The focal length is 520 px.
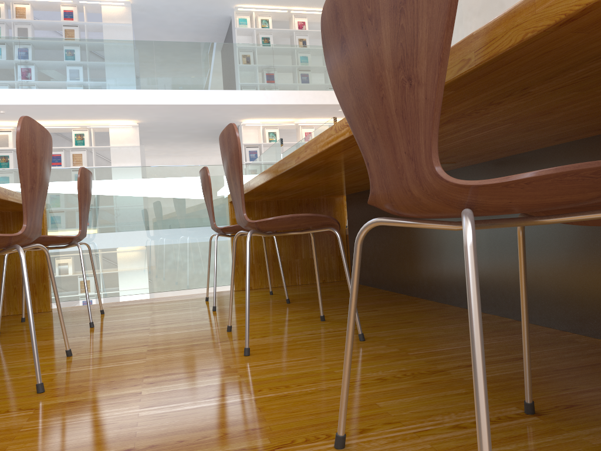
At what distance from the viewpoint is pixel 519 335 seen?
1.55 metres

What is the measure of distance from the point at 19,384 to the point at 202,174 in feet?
4.60

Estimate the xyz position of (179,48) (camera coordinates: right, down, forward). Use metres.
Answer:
(-1.82, -2.68, 7.88)

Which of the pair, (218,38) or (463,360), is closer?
(463,360)

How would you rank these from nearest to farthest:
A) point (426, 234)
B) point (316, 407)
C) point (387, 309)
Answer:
1. point (316, 407)
2. point (387, 309)
3. point (426, 234)

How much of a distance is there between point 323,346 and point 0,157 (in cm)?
829

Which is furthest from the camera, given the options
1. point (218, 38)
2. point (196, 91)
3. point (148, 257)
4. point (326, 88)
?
point (218, 38)

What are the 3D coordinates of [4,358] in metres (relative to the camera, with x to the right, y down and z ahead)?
(-0.96, 0.43, 1.70)

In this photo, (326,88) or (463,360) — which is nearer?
(463,360)

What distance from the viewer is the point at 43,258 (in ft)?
9.28

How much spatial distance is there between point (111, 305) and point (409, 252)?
167 cm

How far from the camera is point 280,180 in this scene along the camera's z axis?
81.8 inches

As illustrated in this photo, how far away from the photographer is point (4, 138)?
8206 mm

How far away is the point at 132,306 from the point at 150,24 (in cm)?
821

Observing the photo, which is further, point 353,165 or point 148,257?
point 148,257

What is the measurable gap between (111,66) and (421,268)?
21.9ft

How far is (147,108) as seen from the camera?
788cm

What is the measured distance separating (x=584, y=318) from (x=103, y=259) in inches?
99.0

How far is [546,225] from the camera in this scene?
1.60 m

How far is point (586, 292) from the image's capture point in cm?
147

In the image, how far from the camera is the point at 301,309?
92.0 inches

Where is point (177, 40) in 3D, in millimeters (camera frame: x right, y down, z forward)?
(-2487, -3745, 10525)

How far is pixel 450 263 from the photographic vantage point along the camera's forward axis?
2.15 m
